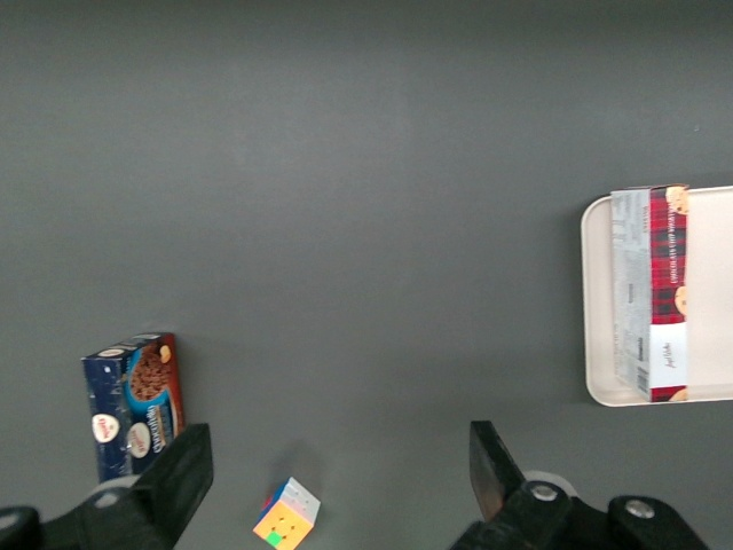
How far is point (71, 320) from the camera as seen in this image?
0.599 m

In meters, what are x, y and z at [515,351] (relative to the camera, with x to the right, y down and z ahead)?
(0.189, 0.090, 0.573)

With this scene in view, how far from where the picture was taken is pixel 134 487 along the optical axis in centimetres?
11.4

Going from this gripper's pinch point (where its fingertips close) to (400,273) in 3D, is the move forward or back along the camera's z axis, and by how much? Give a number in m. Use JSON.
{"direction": "forward", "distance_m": 0.407}

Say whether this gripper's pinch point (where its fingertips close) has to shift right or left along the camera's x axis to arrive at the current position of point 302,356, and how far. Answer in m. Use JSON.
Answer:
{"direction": "left", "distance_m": 0.076}

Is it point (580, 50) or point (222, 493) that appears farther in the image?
point (222, 493)

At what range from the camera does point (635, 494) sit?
0.583 metres

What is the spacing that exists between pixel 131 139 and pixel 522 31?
1.669ft

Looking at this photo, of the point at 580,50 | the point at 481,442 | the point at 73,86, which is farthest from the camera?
the point at 73,86

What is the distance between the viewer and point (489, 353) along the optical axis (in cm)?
57.5

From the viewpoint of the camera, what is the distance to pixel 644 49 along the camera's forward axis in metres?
0.529

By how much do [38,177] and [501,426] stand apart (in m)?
0.692

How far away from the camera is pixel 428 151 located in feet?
1.815

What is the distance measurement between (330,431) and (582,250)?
0.402 m

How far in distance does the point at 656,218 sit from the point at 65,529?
531 millimetres

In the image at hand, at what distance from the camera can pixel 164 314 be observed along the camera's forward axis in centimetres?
59.2

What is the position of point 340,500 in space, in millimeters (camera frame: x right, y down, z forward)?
(-40, 300, 606)

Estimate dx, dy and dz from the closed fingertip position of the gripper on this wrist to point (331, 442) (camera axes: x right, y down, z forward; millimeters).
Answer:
(-40, 165, 434)

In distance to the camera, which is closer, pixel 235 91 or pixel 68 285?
pixel 235 91

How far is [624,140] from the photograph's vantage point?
0.541m

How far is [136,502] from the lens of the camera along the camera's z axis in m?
0.105

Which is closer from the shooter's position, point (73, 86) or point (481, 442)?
point (481, 442)

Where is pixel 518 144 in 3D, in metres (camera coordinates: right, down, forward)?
(0.183, -0.168, 0.547)

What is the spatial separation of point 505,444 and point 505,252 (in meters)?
0.253

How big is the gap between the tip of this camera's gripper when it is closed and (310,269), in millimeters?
422

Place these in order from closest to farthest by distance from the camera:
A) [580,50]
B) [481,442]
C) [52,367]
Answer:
[481,442]
[580,50]
[52,367]

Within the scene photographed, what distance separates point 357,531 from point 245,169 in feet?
1.673
